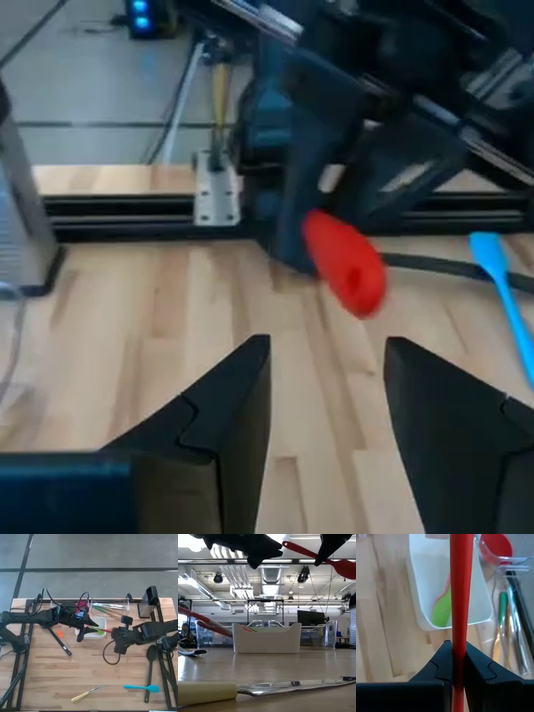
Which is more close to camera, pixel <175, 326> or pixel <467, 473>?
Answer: pixel <467, 473>
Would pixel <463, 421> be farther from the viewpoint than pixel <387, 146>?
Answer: no
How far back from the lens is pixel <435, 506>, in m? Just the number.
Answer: 0.078
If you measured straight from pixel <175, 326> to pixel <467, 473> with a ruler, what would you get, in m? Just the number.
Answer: 0.417
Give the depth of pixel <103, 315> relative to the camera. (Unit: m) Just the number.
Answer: 0.475
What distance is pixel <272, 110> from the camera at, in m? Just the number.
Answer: 0.475
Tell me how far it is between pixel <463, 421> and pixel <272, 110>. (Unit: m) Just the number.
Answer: 0.445
